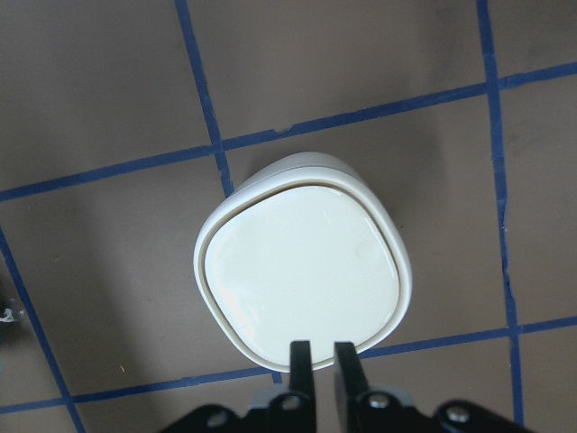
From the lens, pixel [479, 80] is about 33.8 centimeters away.
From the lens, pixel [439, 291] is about 39.3 centimeters away.
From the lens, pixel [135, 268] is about 40.2 centimeters away.
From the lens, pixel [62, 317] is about 42.2 centimeters away.
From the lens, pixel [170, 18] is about 33.5 centimeters away.
